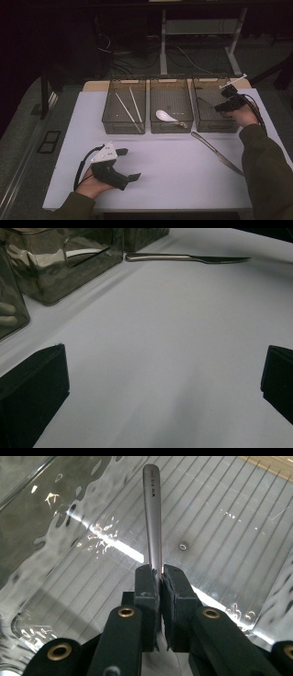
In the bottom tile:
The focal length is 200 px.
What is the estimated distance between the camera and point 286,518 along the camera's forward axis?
6.95 inches

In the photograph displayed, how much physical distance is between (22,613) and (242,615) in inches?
6.46

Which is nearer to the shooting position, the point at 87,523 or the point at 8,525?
the point at 8,525

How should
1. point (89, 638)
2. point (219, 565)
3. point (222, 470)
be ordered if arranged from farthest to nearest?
point (222, 470) > point (219, 565) > point (89, 638)

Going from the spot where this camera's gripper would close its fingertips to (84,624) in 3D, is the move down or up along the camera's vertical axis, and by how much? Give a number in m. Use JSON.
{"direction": "down", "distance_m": 0.037}

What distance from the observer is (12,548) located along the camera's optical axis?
10.5 centimetres

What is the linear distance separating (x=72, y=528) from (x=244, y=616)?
0.14 metres

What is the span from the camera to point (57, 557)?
14.9cm

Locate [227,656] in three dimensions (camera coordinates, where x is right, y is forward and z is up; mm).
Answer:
(20, 50, -23)

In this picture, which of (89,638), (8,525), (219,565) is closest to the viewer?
(8,525)

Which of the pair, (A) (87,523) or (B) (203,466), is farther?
(B) (203,466)

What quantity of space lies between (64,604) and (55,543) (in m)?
0.05

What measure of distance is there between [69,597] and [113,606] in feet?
0.11

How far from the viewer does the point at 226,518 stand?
0.17 metres

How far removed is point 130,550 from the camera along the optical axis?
0.16 metres

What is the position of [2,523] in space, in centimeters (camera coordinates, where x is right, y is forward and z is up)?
(-6.9, 9.2, 2.0)

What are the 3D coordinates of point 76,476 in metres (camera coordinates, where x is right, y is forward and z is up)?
(-0.043, 0.120, 0.055)

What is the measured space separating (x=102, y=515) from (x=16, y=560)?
7.9cm

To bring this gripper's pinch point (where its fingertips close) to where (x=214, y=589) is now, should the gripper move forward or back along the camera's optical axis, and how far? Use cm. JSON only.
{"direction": "forward", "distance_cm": 4.3}

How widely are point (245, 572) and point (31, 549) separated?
0.510 ft

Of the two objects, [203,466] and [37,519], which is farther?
[203,466]

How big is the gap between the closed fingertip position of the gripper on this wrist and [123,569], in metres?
0.05

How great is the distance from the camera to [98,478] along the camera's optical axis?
0.460ft

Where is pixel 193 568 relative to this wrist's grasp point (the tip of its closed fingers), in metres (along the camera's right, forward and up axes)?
(0.034, 0.047, 0.005)

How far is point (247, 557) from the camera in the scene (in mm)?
164

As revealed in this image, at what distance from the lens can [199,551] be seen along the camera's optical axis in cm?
16.4

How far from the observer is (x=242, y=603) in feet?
0.50
